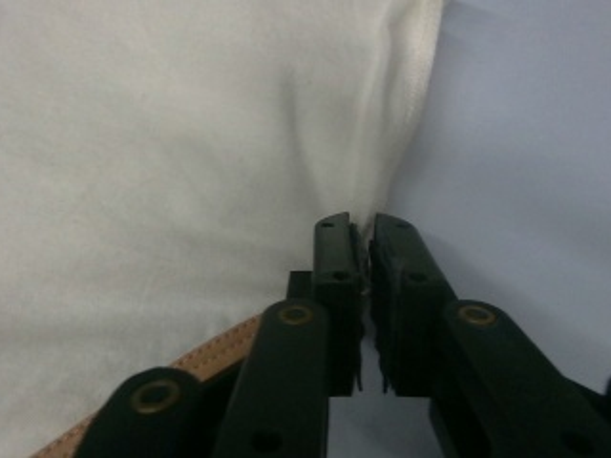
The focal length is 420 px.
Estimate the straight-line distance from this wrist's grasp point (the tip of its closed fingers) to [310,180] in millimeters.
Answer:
24

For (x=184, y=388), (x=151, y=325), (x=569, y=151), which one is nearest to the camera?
(x=184, y=388)

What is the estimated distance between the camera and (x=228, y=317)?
100 millimetres

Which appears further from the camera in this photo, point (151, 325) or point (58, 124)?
point (58, 124)

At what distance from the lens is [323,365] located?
60mm

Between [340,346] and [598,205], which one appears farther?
[598,205]

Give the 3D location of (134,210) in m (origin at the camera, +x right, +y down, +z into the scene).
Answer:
(-0.042, -0.004, 0.104)

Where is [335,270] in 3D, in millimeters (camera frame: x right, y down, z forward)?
(6, 8, 80)

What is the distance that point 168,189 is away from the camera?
0.108 m

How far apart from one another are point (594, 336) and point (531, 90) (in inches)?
3.01

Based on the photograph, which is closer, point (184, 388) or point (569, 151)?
point (184, 388)

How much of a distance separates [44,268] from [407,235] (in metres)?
0.099

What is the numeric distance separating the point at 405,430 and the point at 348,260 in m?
0.048

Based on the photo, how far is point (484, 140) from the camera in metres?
0.124

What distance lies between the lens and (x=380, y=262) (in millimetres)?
89

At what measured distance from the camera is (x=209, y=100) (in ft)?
0.394

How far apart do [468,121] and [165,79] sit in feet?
0.320

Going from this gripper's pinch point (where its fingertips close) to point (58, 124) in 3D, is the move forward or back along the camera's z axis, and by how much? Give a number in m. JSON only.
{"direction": "forward", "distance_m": 0.020}

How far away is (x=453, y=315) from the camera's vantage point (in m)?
0.069

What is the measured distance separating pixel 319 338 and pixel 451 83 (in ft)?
0.333

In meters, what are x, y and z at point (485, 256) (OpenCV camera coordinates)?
(0.049, 0.008, 0.112)

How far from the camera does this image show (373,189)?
0.108 m

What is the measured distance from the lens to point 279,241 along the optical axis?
0.111 m

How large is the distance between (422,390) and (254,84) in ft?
0.298

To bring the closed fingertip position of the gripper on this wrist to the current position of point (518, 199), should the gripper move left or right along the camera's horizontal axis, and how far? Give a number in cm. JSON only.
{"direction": "right", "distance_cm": 4.8}

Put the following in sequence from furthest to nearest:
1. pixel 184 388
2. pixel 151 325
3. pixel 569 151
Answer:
pixel 569 151 → pixel 151 325 → pixel 184 388

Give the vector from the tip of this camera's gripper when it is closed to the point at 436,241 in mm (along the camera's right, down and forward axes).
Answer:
(23, -3, 2)
